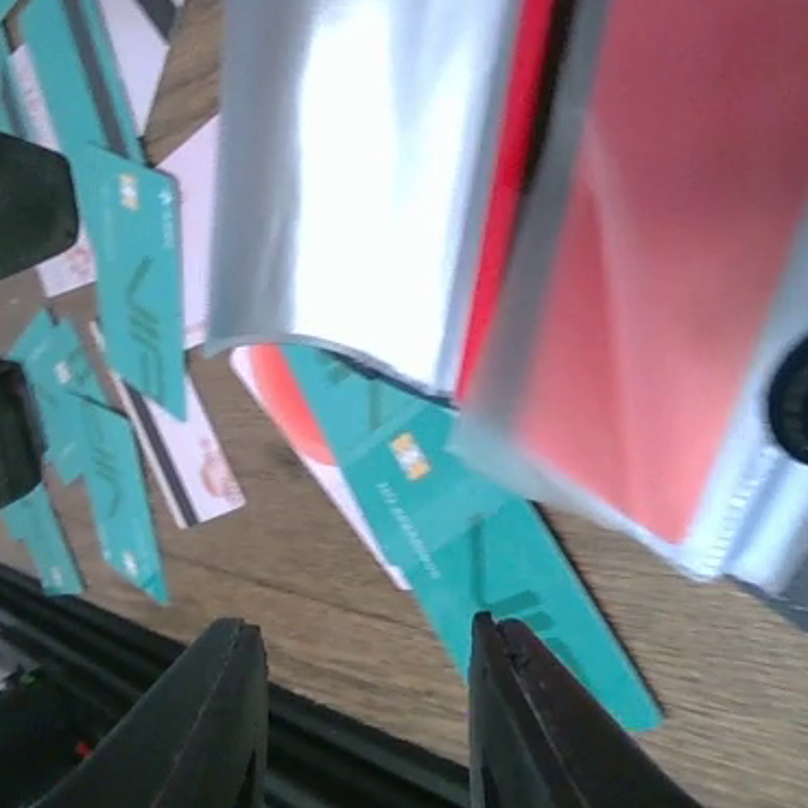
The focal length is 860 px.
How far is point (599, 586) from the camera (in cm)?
17.8
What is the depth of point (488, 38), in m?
0.14
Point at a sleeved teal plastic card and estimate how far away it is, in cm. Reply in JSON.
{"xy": [31, 518], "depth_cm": 44.8}
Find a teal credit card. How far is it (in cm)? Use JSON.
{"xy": [472, 547], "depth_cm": 20.1}
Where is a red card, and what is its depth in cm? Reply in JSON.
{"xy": [719, 88], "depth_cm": 11.7}
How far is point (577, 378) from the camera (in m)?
0.15
